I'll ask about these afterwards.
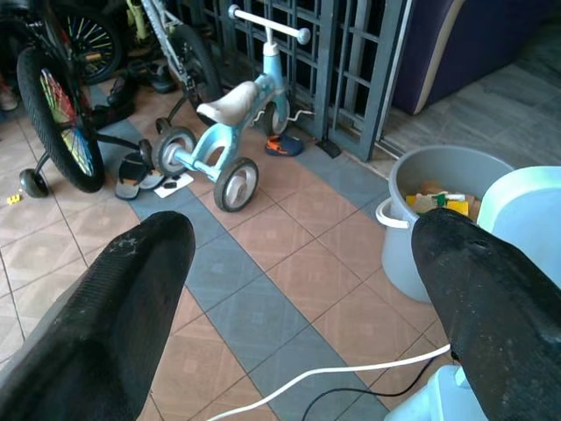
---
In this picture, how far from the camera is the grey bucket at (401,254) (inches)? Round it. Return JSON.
{"answer_in": 33}
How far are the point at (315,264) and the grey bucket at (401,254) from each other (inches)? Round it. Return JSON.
{"answer_in": 10}
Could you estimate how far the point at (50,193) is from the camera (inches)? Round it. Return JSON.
{"answer_in": 47}
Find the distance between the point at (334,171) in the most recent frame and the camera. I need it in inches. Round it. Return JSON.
{"answer_in": 49}
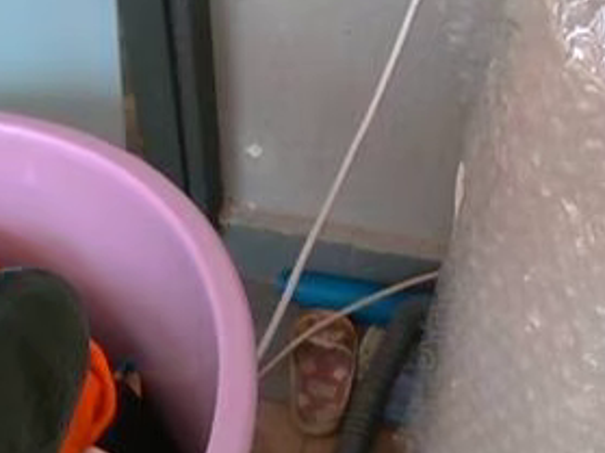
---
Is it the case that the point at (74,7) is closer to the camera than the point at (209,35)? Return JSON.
{"answer": true}
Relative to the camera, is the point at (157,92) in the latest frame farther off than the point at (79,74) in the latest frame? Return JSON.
{"answer": true}
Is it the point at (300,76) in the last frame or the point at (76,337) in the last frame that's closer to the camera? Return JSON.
{"answer": "point at (76,337) in the last frame"}
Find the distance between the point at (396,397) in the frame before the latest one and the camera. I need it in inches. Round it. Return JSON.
{"answer_in": 30}
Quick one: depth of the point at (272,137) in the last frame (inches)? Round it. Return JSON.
{"answer_in": 39}
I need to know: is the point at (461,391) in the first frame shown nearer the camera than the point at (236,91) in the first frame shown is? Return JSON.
{"answer": true}
